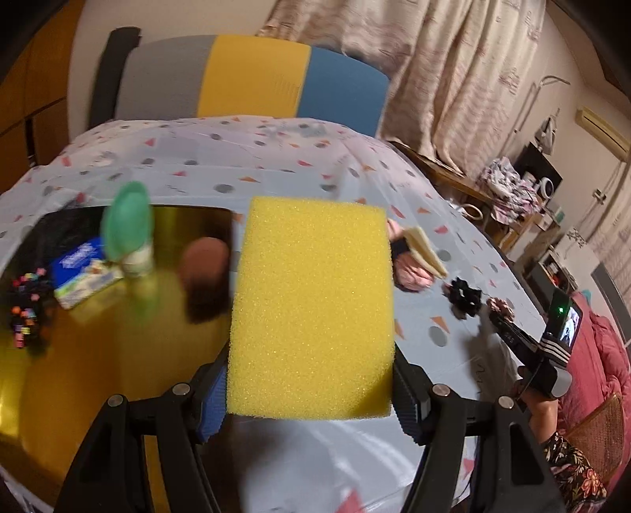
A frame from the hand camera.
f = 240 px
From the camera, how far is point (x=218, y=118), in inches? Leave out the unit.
27.6
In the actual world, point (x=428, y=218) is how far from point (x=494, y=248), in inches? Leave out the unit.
12.2
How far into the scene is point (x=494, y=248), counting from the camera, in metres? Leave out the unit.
0.568
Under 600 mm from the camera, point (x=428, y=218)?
Yes.
